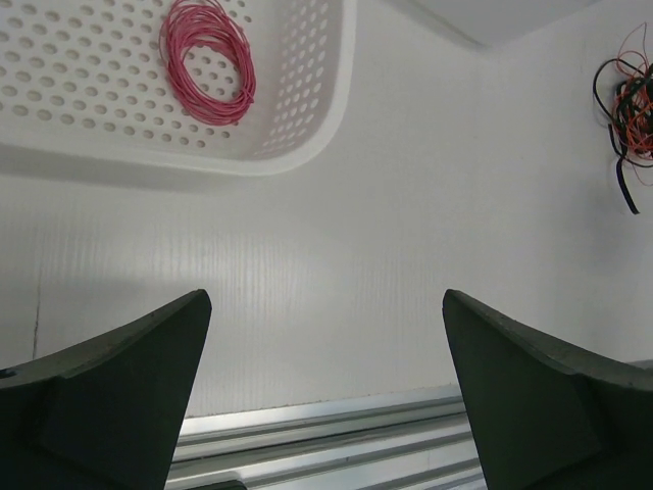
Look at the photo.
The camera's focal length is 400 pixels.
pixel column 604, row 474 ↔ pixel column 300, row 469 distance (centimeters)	30.6
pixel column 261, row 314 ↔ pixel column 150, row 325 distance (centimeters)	21.4
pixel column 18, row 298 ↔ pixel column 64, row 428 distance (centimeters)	22.4
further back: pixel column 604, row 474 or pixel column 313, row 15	pixel column 313, row 15
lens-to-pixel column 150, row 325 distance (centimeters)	10.5
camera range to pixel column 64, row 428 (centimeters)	6.9
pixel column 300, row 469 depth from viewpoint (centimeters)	32.8
